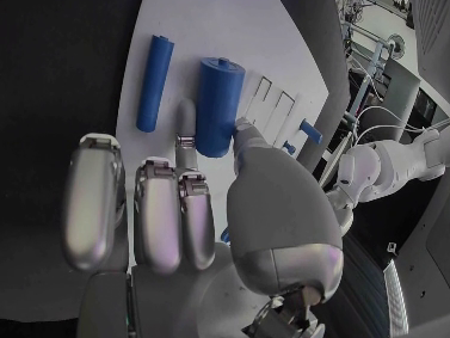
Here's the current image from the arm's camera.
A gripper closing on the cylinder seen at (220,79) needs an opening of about 1.2 in.
